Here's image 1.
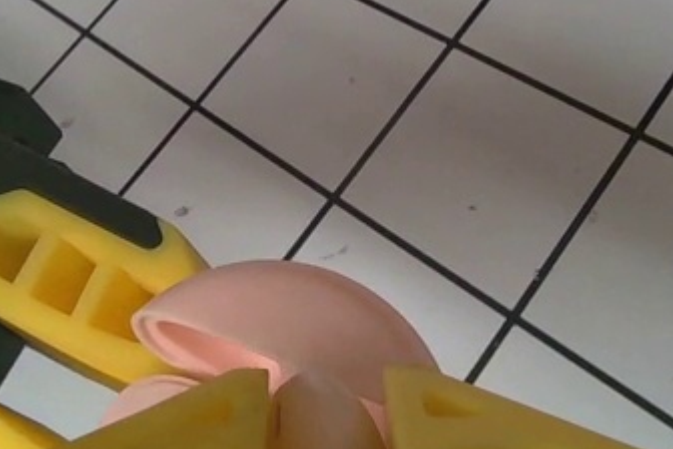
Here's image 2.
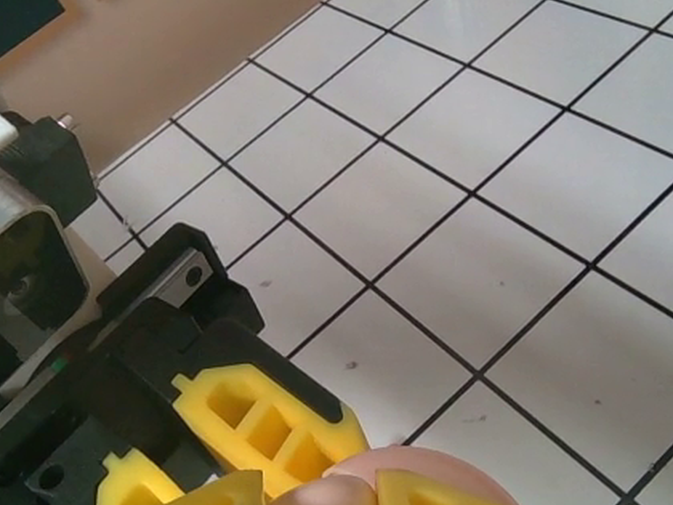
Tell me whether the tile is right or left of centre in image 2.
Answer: right
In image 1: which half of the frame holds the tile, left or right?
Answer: right
